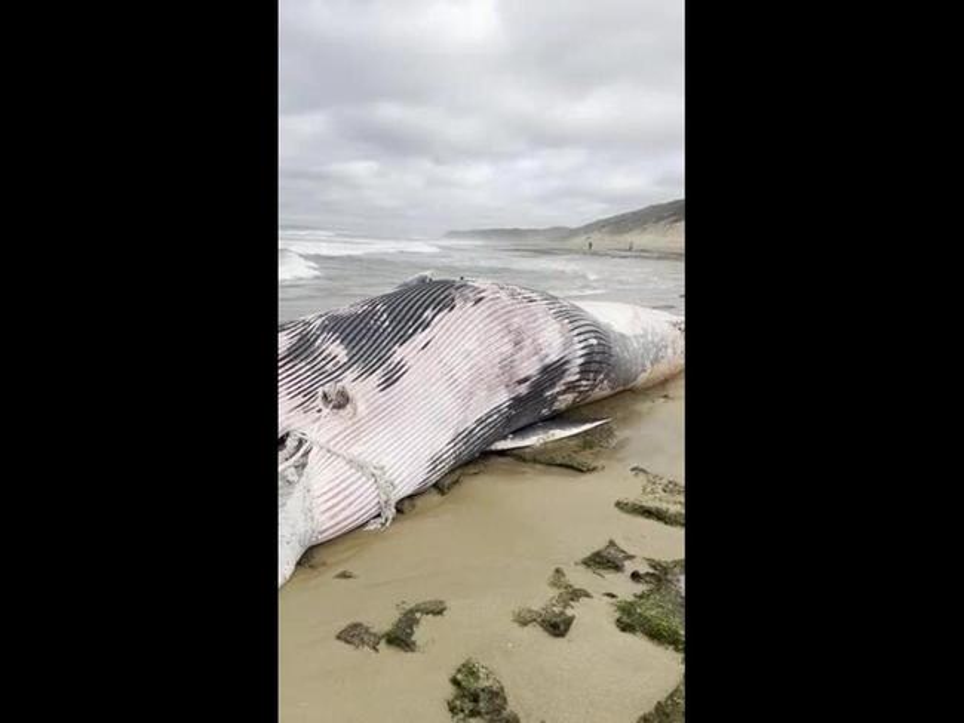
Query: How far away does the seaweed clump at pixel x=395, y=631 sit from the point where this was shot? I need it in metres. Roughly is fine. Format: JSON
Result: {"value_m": 4.19}
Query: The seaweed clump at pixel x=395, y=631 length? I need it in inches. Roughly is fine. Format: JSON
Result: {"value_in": 20}
